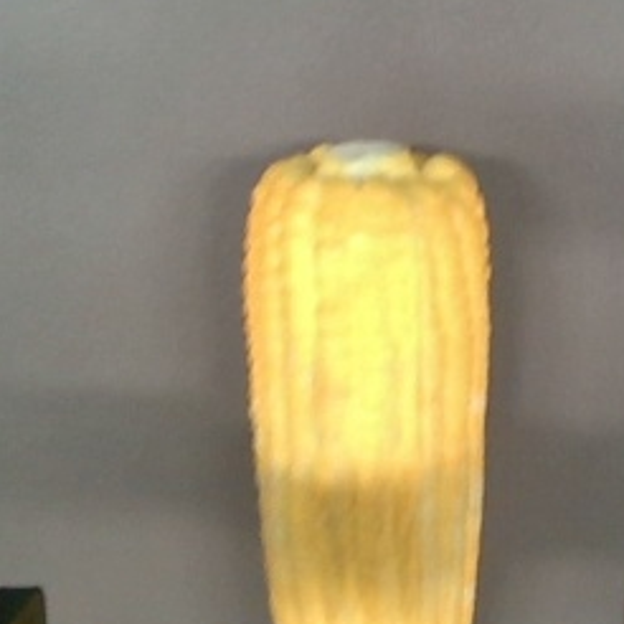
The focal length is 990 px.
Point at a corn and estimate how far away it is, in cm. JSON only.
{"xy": [366, 232], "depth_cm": 18.6}
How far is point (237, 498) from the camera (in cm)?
24.8
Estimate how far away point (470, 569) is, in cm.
21.8
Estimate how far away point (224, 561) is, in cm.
25.3
